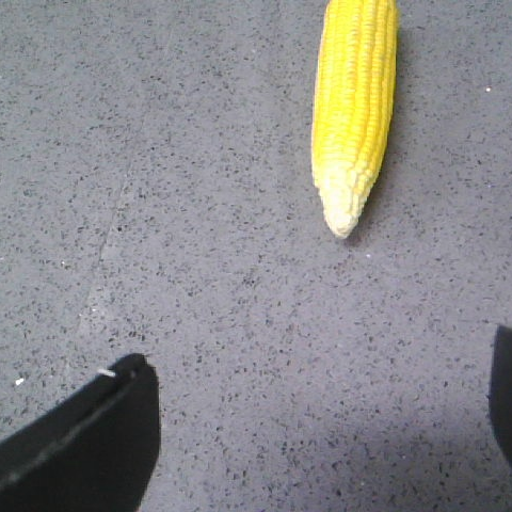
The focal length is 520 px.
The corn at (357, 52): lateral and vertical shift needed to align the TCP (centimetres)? 1.9 cm to the right and 6.7 cm up
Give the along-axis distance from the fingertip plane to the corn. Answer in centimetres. 23.2 cm
